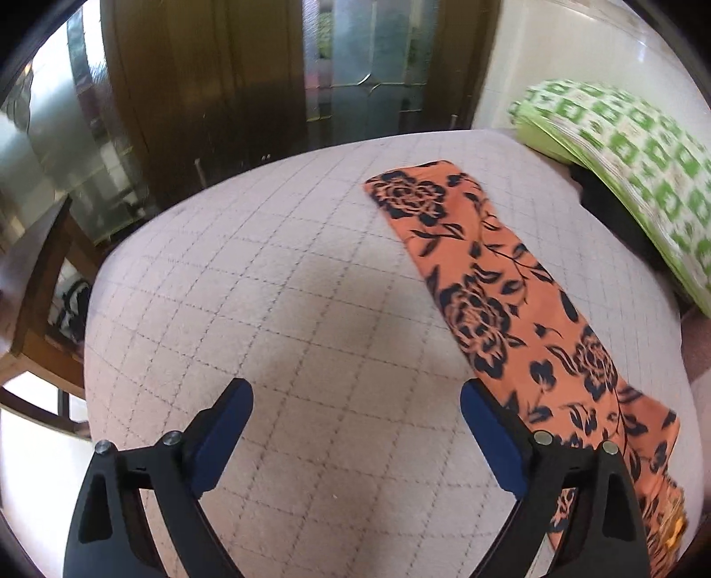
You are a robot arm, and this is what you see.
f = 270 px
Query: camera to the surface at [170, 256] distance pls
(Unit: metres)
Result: 0.210 metres
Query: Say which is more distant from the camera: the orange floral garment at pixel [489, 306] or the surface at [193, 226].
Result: the surface at [193, 226]
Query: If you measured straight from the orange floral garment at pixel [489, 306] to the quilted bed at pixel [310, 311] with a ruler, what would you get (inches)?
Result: 5.2 inches
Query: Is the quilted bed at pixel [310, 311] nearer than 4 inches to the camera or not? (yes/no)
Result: no
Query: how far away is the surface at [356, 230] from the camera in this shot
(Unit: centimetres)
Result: 23.3 centimetres
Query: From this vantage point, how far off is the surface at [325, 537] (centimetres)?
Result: 11.5 centimetres
